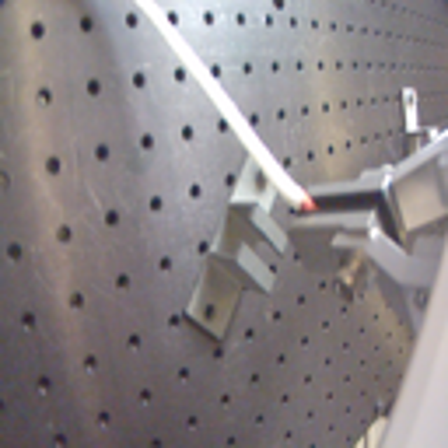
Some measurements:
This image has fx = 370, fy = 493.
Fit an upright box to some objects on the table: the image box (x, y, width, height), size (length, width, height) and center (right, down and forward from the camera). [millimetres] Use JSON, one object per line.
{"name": "metal bracket", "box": [186, 158, 101, 182], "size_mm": [80, 31, 29], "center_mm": [13, 11, 210]}

